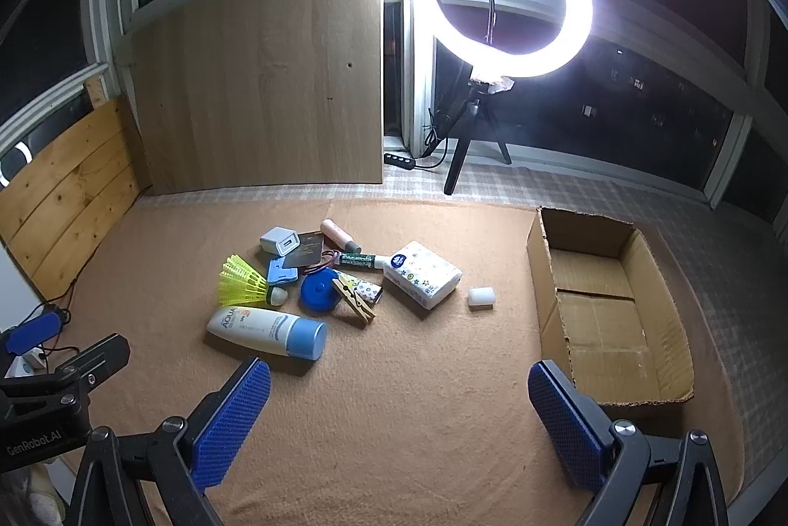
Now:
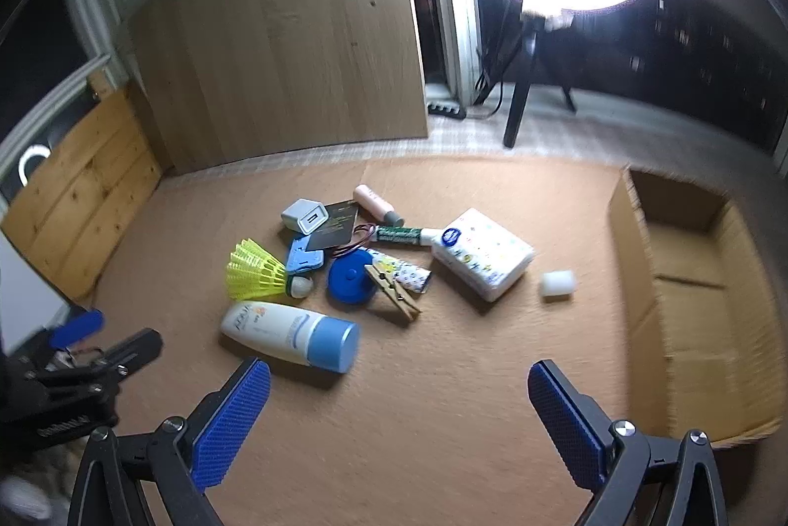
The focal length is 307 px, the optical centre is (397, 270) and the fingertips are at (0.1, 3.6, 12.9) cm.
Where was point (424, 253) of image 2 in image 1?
[376, 274]
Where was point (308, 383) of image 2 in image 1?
[284, 372]
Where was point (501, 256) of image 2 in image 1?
[436, 274]
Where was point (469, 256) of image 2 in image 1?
[411, 274]
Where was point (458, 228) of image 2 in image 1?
[403, 254]
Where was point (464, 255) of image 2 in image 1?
[408, 274]
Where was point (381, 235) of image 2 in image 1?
[343, 259]
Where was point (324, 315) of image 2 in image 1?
[299, 317]
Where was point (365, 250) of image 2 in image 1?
[331, 269]
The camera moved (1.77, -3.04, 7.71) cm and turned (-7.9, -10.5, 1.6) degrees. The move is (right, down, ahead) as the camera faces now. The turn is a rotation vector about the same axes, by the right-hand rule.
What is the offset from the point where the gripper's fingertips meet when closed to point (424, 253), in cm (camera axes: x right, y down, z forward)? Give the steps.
Same point in image 1: (376, 274)
Lens distortion: small
With the camera's turn undone = (376, 274) rotated by (7.9, 10.5, -1.6) degrees = (432, 231)
Shift in y = 231 - 253 = -22 px
Pixels from centre = 231 - 270 = -39 px
Depth = (focal length · move down - pixels from centre · move ahead) / shift = (307 · (-3.04) - (-39) · 7.71) / (-22) = (-933.28 - (-300.69)) / (-22) = -632.59 / (-22) = 28.8 cm
Right of the camera = (x - centre x) · depth / focal length = (424 - 397) · 28.8 / 307 = 2.5 cm
Down from the camera = (y - centre y) · depth / focal length = (253 - 270) · 28.8 / 307 = -1.6 cm
From the fingertips = (right, down, depth) - fingertips = (2.5, -1.6, 28.8) - (0.1, 3.6, 12.9) = (2.4, -5.2, 15.9) cm
Between the fingers? no
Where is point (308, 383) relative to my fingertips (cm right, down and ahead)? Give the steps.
Same point in image 1: (284, 372)
Lens distortion: small
With the camera's turn undone = (284, 372) rotated by (7.9, 10.5, -1.6) degrees = (349, 325)
Shift in y = 325 - 383 = -58 px
Pixels from centre = 325 - 270 = 55 px
Depth = (focal length · move down - pixels from centre · move ahead) / shift = (307 · (-3.04) - 55 · 7.71) / (-58) = (-933.28 - 424.05) / (-58) = -1357.33 / (-58) = 23.4 cm
Right of the camera ≈ -7.4 cm
Down from the camera ≈ 9.4 cm
From the fingertips = (right, down, depth) - fingertips = (-7.4, 9.4, 23.4) - (0.1, 3.6, 12.9) = (-7.5, 5.8, 10.5) cm
Between the fingers? no
